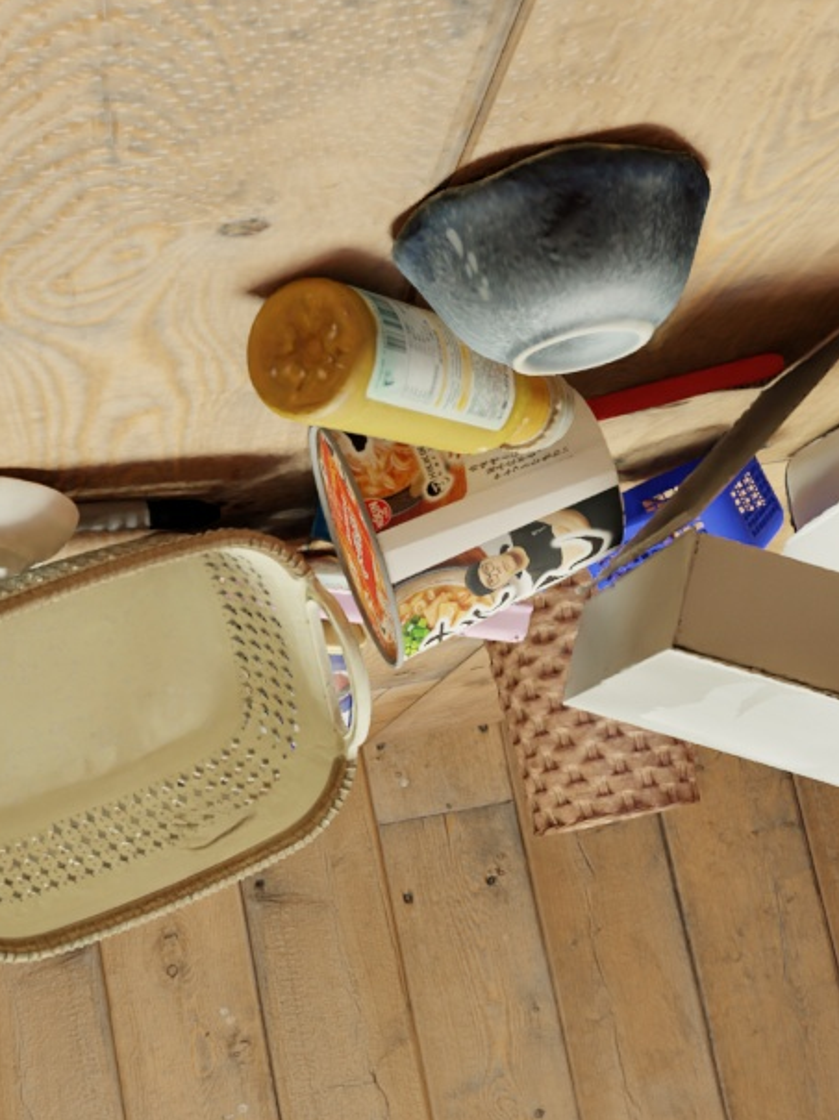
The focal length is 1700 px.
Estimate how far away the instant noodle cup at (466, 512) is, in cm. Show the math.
Opposite edges: (315, 536), (617, 488)
Real size: about 14.7 cm
Size in pixels = sqrt((617 - 315)^2 + (536 - 488)^2) = 306 px
Depth = focal length * real size / size in pixels = 1700 * 14.7 / 306 = 81.7 cm
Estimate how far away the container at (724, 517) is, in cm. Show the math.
Opposite edges: (592, 568), (784, 520)
Real size: about 12.0 cm
Size in pixels = sqrt((784 - 592)^2 + (568 - 520)^2) = 198 px
Depth = focal length * real size / size in pixels = 1700 * 12.0 / 198 = 103.0 cm
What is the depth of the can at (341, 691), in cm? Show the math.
Opposite edges: (317, 610), (356, 755)
Real size: about 10.3 cm
Size in pixels = sqrt((356 - 317)^2 + (755 - 610)^2) = 150 px
Depth = focal length * real size / size in pixels = 1700 * 10.3 / 150 = 116.7 cm
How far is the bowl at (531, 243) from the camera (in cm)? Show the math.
Opposite edges: (392, 253), (696, 253)
Real size: about 10.5 cm
Size in pixels = 696 - 392 = 304 px
Depth = focal length * real size / size in pixels = 1700 * 10.5 / 304 = 58.7 cm
